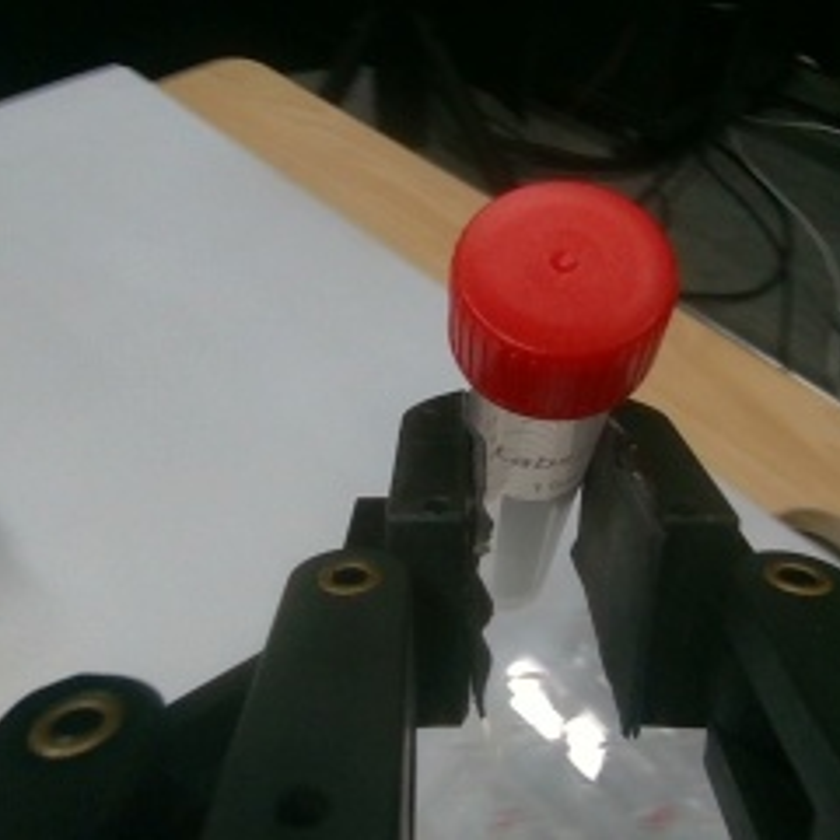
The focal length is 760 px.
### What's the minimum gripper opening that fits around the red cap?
1.7 centimeters

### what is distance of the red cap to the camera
5.9 centimeters

